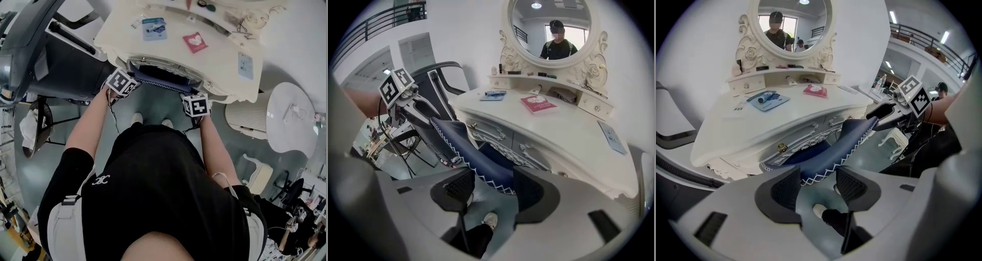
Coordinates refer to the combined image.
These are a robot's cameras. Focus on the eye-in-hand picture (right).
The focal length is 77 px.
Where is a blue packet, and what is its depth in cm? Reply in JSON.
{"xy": [768, 98], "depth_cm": 24.0}
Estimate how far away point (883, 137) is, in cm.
146.9
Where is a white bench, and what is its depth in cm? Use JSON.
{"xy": [758, 126], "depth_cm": 16.2}
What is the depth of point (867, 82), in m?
1.15
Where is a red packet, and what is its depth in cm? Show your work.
Position in the image: (815, 89)
Endpoints: (805, 88), (827, 92)
Size in the image = sqrt((827 - 805)^2 + (92 - 88)^2) = 22 px
True size: about 9.8 cm
Depth = focal length * true size / size in the image = 77 * 9.8 / 22 = 34.3 cm
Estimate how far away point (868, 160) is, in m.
1.04
